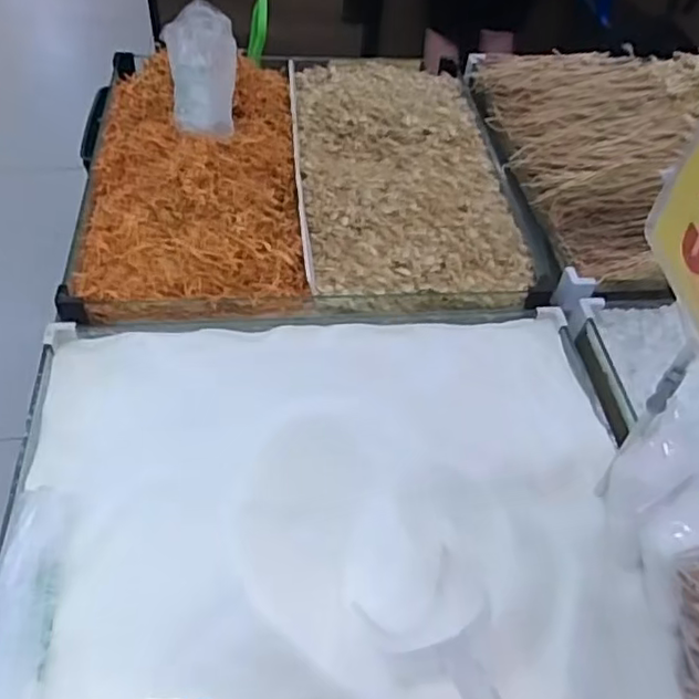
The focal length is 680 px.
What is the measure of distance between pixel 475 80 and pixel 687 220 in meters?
1.02

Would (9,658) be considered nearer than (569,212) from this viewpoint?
Yes

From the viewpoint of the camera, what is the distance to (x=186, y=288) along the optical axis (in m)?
1.05

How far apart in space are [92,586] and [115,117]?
91.1 centimetres

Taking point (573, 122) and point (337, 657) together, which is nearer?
point (337, 657)

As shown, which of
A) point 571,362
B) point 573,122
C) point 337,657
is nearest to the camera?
point 337,657

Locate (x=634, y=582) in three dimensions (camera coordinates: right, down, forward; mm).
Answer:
(315, 257, 755)

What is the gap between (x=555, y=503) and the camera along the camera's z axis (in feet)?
2.56

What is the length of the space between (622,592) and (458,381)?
320 millimetres

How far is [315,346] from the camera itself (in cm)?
98.3

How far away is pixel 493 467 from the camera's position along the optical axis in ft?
2.59

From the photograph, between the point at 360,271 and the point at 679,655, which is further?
the point at 360,271

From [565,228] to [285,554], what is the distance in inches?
30.85

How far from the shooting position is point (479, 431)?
32.54 inches

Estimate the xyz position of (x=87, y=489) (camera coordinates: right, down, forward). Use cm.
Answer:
(-29.8, 15.9, 77.7)

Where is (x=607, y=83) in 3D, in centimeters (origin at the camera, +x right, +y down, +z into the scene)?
(50.9, -52.4, 134.6)

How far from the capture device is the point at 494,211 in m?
1.20

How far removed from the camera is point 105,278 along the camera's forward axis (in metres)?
1.05

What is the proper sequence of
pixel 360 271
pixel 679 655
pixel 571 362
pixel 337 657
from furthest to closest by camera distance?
pixel 360 271 → pixel 571 362 → pixel 679 655 → pixel 337 657

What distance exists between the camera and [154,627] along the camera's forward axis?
2.212 ft

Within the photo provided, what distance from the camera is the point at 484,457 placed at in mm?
796

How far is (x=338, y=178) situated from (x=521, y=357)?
1.558 ft

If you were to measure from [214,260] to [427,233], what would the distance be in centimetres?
35.4
